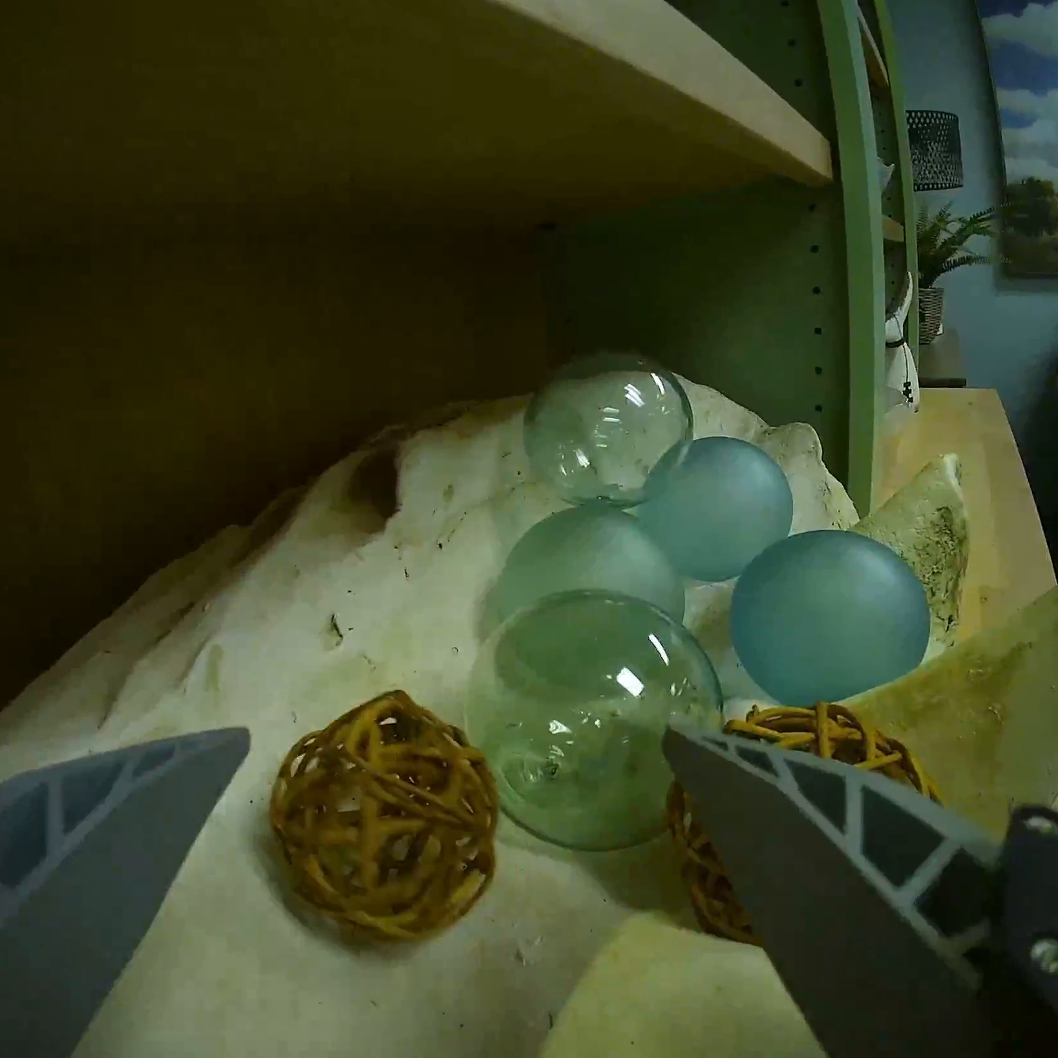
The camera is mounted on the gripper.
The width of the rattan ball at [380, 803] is 7.1cm.
